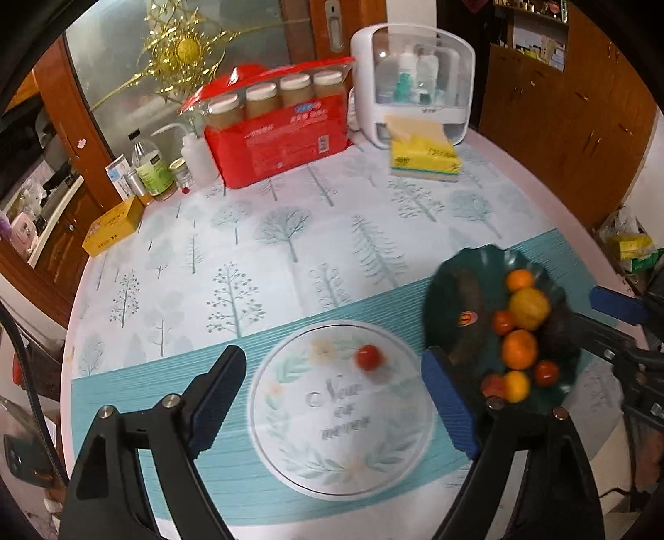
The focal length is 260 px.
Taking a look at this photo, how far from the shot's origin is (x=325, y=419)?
238 mm

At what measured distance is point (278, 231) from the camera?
0.392 meters

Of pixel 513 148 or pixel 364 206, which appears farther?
pixel 513 148

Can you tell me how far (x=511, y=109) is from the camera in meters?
1.226

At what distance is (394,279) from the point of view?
32.3 cm

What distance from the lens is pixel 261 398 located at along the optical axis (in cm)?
25.5

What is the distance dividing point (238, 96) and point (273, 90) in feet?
0.202

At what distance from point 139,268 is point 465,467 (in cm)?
59.0

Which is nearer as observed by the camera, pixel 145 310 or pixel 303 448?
pixel 303 448

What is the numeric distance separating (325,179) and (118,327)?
469mm

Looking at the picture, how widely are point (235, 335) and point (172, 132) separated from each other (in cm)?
46.8

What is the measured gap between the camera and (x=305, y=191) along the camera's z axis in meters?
0.446

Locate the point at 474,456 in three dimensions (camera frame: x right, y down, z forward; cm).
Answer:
(4.3, 5.2, 5.4)

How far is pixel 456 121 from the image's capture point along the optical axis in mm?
440

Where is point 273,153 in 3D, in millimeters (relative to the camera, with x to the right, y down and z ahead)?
(-110, -246, 441)

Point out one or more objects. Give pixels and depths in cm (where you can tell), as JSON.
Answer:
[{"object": "dark avocado", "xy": [558, 332]}, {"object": "round white floral emblem", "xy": [345, 420], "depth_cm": 23.6}, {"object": "small yellow box", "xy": [112, 231]}]

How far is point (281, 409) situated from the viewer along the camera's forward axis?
247 mm
